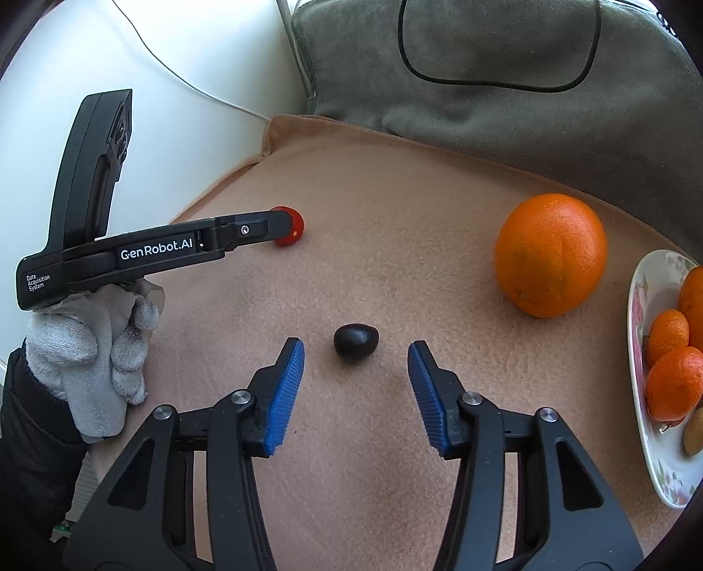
Out of the spot at pixel (280,494) and the spot at pixel (196,374), which one is the farther away? Reply in plain English.
Answer: Probably the spot at pixel (196,374).
Quick one: depth of the spot at pixel (136,305)? Roughly is fine. Reply in plain English.
Answer: Close to 12 centimeters.
Looking from the camera, how much further away is the spot at pixel (520,179) than the spot at pixel (517,236)? Roughly is fine. Reply in plain English.
Answer: The spot at pixel (520,179) is farther by 8 centimeters.
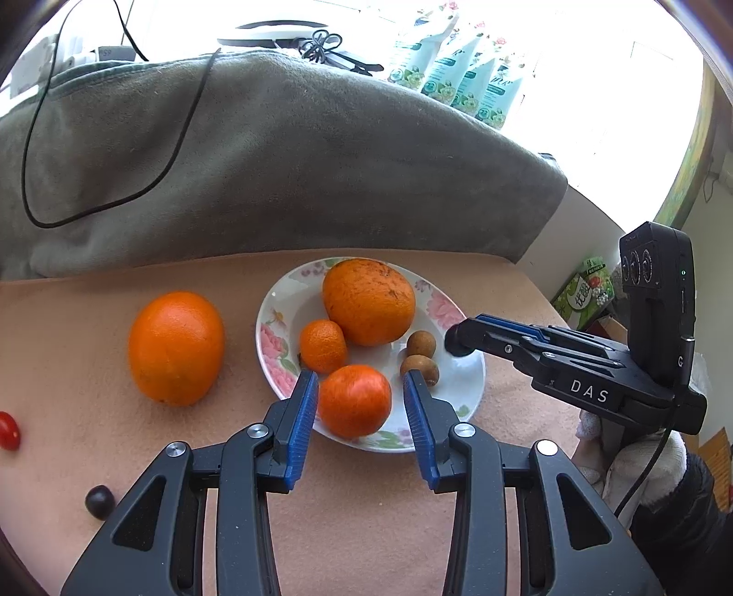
Out of the spot at pixel (339,62) and the spot at pixel (592,350), which one is the farther away? Reply in plain English.
Answer: Probably the spot at pixel (339,62).
Quick one: depth of the spot at pixel (225,498)? Roughly is fine. Reply in plain English.
Answer: Close to 5 centimeters.
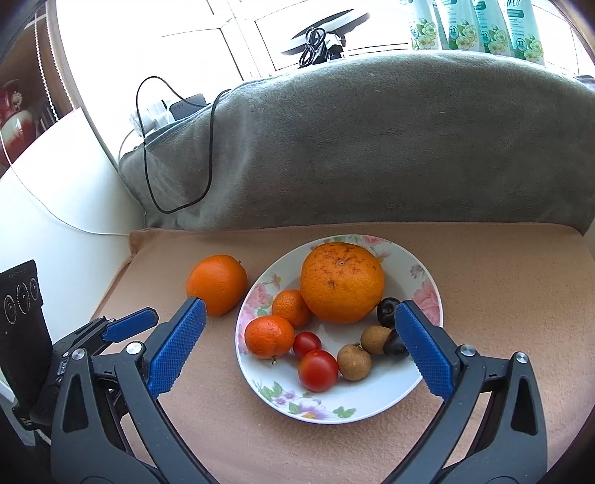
Out of the spot at pixel (137,230) and the spot at pixel (410,190), which one is the farther away? Reply in plain English.
Answer: Probably the spot at pixel (137,230).
Quick one: depth of the spot at pixel (244,297)? Roughly is fine. Reply in plain English.
Answer: Close to 26 centimeters.
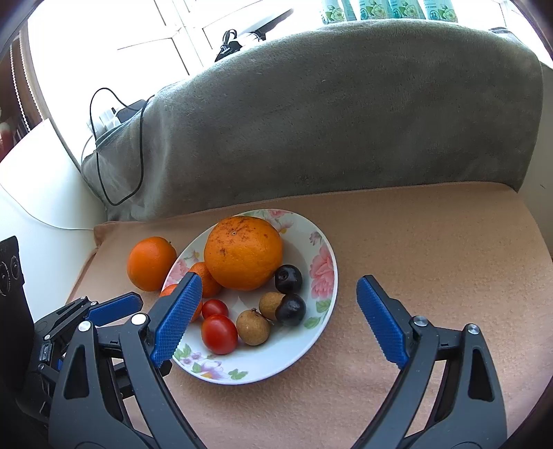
Out of the spot at pixel (318,255) and the spot at pixel (279,305), which one is the farther away? Reply in plain English.
Answer: Probably the spot at pixel (318,255).
Quick one: depth of the spot at pixel (259,111)? Roughly is fine. Reply in plain English.
Answer: Close to 18 centimeters.
